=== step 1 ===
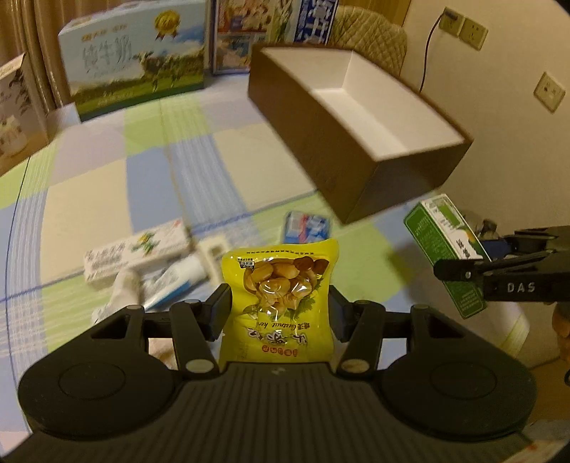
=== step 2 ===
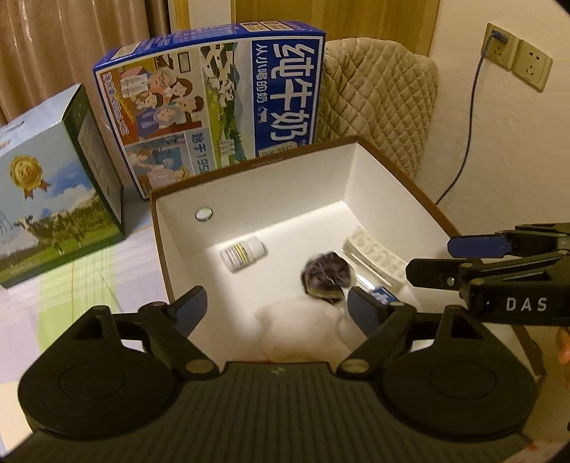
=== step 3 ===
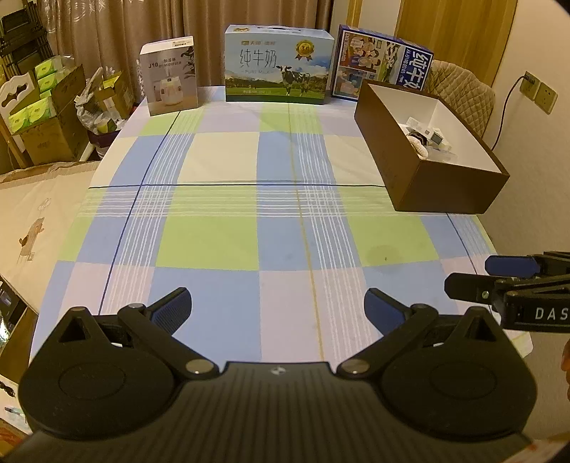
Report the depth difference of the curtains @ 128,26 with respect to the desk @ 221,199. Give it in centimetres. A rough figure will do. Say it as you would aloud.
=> fifty-nine centimetres
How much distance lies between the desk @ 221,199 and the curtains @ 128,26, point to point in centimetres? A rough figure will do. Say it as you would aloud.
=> one hundred forty-nine centimetres
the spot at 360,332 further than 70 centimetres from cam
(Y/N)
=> N
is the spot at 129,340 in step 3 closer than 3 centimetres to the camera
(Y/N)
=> N
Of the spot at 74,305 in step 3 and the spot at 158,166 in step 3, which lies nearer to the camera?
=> the spot at 74,305 in step 3
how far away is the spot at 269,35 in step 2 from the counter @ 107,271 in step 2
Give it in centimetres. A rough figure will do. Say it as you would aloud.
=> thirty-six centimetres
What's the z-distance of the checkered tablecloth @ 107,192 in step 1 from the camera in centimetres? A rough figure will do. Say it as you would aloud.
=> thirty-one centimetres
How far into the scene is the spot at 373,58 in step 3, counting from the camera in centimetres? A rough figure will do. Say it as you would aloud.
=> sixty-one centimetres
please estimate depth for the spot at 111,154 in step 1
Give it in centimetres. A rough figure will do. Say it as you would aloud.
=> thirty-five centimetres
